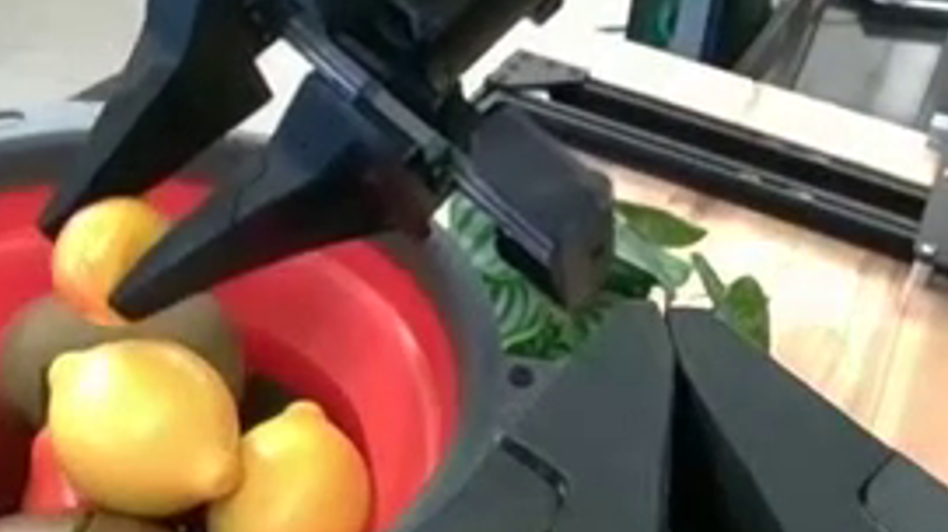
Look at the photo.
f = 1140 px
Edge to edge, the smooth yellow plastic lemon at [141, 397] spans 0.044 m.
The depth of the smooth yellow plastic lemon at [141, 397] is 0.276 m.
